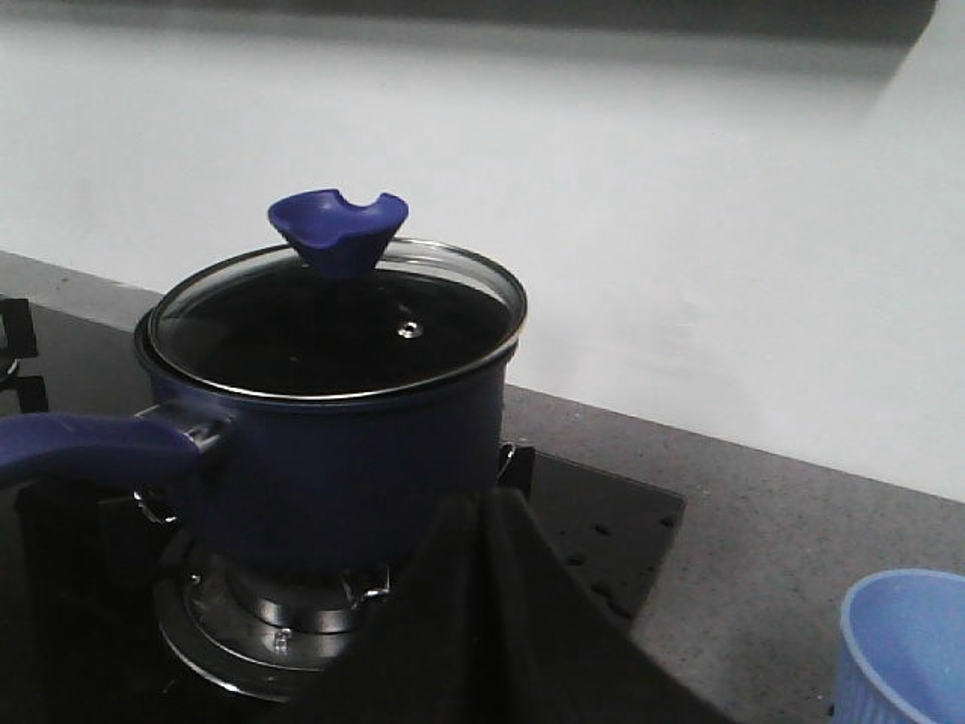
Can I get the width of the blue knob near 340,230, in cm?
Close to 5.0 cm.

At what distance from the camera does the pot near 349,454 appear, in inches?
The pot near 349,454 sits about 11.0 in away.

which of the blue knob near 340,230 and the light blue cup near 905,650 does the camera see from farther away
The blue knob is the farther one.

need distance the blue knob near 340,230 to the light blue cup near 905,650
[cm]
I get 27.3 cm.

